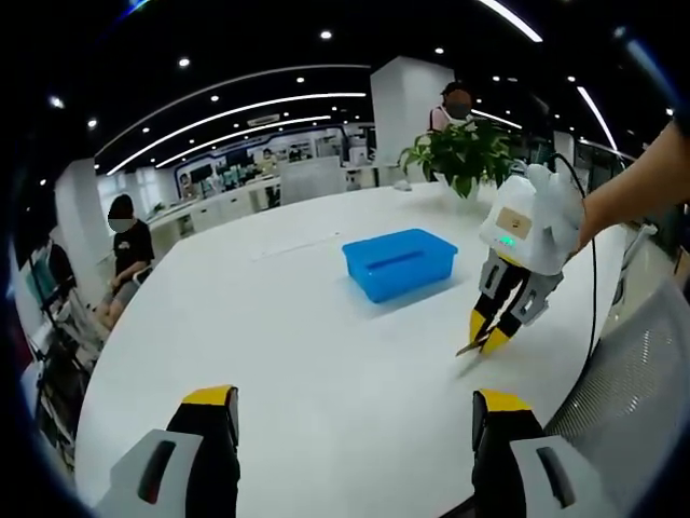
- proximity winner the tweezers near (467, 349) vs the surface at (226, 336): the tweezers near (467, 349)
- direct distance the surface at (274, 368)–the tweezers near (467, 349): 0.24 m
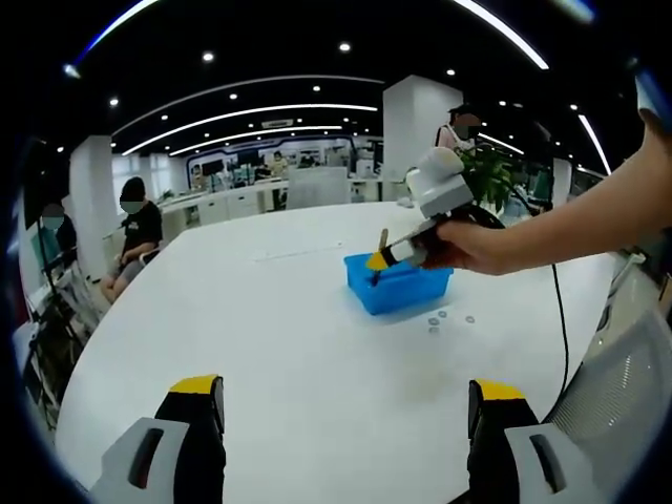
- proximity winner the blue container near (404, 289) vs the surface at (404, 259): the surface at (404, 259)
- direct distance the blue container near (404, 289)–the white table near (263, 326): 0.23 m
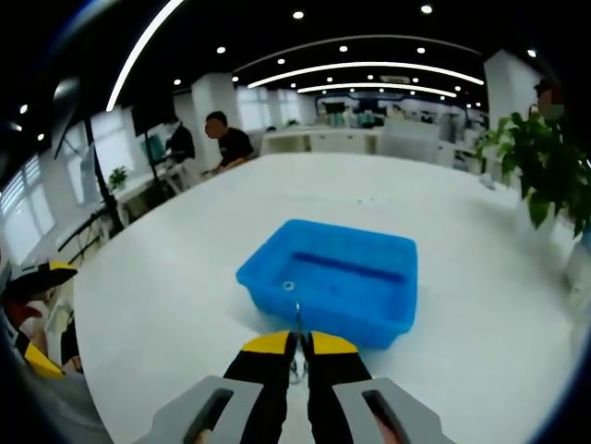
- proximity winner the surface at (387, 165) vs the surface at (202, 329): the surface at (202, 329)
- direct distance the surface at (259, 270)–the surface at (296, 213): 0.21 m
